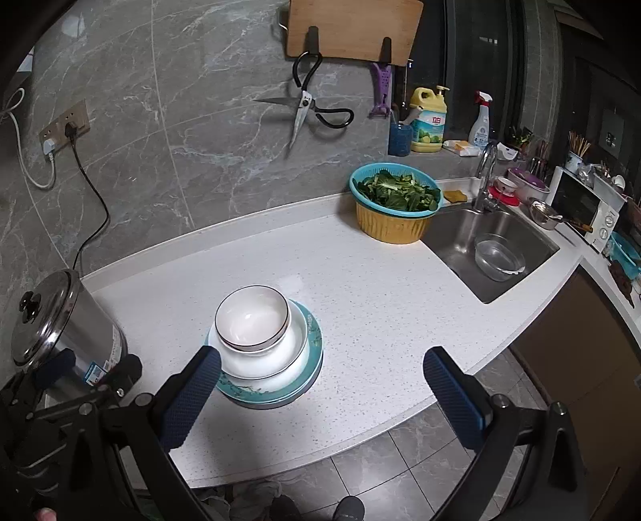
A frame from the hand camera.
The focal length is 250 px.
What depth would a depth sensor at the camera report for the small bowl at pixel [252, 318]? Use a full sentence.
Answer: The small bowl at pixel [252, 318] is at a depth of 15.6 in.
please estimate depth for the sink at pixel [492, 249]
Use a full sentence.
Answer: The distance from the camera to the sink at pixel [492, 249] is 36.6 in.
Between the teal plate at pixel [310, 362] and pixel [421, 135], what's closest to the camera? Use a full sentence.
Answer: Comparing the teal plate at pixel [310, 362] and pixel [421, 135], the smaller distance from the camera belongs to the teal plate at pixel [310, 362].
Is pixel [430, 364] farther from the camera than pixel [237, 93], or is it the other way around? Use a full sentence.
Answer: Comparing how far pixel [430, 364] and pixel [237, 93] are from the camera, the farther is pixel [237, 93].
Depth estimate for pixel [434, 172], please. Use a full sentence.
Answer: In this image, the depth of pixel [434, 172] is roughly 32.3 in.
